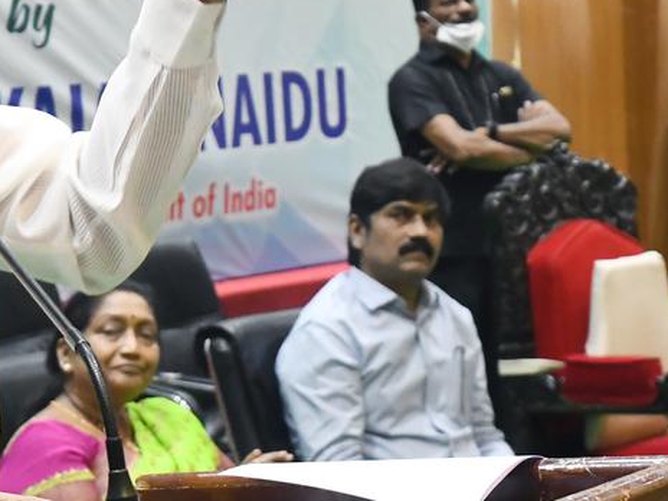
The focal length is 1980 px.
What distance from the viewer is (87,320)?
3.65 m

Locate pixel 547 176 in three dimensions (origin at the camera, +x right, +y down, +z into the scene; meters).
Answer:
(0.52, -0.18, 4.81)

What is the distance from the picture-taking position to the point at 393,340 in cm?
414

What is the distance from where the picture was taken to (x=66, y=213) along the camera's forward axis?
5.46 ft

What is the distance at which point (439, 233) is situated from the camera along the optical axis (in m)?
4.23

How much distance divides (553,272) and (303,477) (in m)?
3.42

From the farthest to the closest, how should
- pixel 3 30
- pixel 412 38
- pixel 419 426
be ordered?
pixel 412 38 → pixel 3 30 → pixel 419 426

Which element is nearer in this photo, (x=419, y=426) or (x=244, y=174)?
(x=419, y=426)

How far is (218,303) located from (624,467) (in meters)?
3.04

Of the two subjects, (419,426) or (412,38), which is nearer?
(419,426)

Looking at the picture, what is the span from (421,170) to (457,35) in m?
1.51

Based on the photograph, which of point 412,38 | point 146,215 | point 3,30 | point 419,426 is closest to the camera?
point 146,215

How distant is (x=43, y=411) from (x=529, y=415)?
1.33 m

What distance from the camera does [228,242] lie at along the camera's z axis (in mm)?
5760

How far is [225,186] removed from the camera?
5716 mm

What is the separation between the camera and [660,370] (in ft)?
14.2

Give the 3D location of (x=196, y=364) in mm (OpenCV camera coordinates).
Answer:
(-284, 236, 4102)

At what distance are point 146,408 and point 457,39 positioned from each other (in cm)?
231

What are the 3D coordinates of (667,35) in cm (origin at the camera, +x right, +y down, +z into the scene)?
(148, -95, 881)

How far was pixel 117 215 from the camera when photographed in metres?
1.63

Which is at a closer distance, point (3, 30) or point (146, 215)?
point (146, 215)

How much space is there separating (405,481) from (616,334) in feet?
11.3

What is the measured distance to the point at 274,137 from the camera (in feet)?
19.3
